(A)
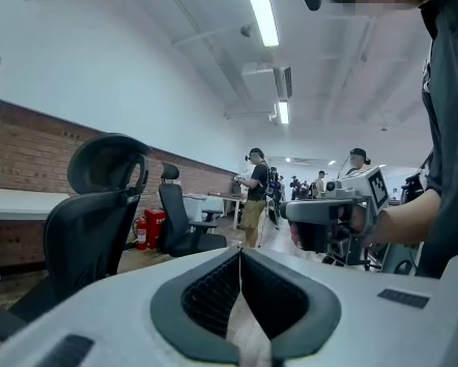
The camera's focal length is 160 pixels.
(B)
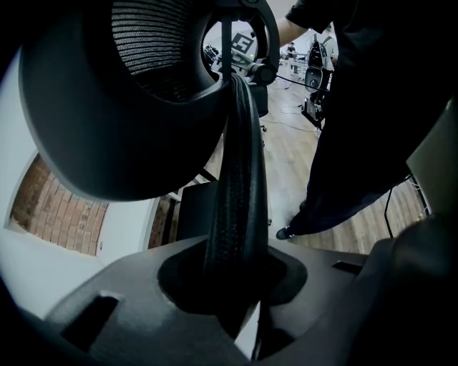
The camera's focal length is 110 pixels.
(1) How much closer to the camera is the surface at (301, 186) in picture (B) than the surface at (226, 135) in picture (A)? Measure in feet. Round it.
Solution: 10 ft.
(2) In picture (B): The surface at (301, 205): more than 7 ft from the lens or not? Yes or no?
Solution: No.
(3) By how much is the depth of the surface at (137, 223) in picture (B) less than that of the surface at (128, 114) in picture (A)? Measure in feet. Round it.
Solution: 4 ft.
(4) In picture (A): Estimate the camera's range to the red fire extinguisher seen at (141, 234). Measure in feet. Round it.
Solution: 6 ft.
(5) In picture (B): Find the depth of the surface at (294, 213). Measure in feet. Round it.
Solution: 3 ft.
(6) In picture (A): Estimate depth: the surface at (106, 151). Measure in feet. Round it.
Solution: 1 ft.
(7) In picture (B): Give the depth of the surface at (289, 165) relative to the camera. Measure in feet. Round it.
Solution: 4 ft.
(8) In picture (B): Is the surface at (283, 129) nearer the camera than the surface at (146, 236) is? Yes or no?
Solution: No.
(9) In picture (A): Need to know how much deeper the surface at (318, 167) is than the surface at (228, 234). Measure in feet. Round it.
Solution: 6 ft.
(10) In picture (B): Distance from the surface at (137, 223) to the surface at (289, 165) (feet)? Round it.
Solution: 5 ft.
